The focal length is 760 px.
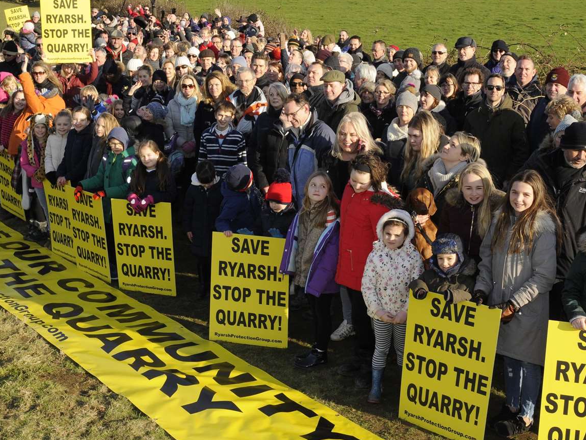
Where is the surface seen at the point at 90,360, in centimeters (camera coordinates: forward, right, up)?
(733, -192, -133)

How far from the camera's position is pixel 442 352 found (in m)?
5.80

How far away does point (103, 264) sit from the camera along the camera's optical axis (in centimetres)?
956

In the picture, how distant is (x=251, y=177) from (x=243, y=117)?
185 cm

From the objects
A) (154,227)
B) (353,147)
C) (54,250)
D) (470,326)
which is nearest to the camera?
(470,326)

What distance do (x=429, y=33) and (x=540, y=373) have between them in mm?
32373

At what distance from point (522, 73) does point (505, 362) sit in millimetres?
4719

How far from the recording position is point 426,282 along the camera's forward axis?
587cm

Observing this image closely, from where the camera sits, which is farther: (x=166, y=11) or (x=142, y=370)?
(x=166, y=11)

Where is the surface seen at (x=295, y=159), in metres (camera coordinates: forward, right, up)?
(8.15, 0.03, 0.64)

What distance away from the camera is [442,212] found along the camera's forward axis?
6250 mm

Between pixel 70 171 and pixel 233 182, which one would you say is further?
pixel 70 171

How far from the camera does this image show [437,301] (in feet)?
19.0

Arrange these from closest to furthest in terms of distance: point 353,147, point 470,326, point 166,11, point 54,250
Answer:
point 470,326 → point 353,147 → point 54,250 → point 166,11

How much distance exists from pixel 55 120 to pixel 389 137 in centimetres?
505

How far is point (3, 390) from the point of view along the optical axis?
22.2ft

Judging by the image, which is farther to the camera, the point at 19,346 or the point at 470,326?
the point at 19,346

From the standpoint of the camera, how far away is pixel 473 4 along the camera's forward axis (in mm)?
50408

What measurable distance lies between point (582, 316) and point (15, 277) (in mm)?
7130

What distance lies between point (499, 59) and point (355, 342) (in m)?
6.25

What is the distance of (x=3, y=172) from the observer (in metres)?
12.2

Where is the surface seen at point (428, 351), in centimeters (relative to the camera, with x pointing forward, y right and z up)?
(590, 106, -102)

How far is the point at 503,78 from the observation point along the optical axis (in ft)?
30.6
